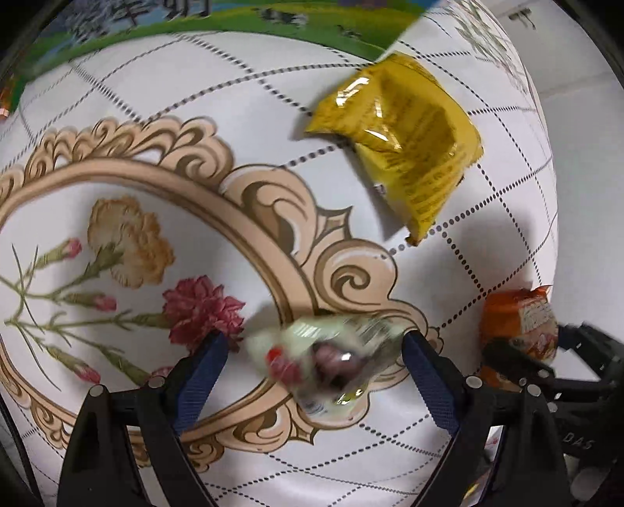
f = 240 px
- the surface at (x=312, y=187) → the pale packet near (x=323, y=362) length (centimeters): 7.9
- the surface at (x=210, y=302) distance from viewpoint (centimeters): 10.0
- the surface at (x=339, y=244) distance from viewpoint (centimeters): 11.2
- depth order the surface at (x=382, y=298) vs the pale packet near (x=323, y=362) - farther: surface at (x=382, y=298)
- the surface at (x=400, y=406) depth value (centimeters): 12.4
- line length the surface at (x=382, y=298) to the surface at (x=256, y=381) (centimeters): 7.6
